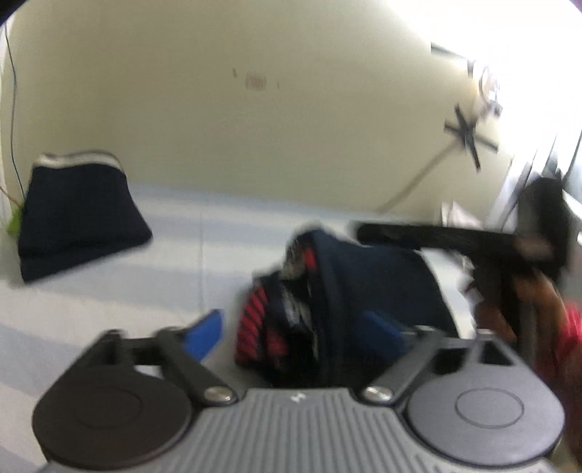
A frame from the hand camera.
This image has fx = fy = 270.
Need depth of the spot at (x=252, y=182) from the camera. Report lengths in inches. I'd say 20.6 inches.
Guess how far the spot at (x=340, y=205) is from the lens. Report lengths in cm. The camera is 60.2 centimetres from the spot at (x=340, y=205).
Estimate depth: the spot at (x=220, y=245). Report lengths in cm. Estimated at 37.9 centimetres.
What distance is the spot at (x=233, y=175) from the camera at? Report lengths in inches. Looks like 19.8 inches.
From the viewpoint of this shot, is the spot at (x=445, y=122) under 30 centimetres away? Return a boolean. False
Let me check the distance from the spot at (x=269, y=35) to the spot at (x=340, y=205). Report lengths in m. Looks like 0.391 metres.
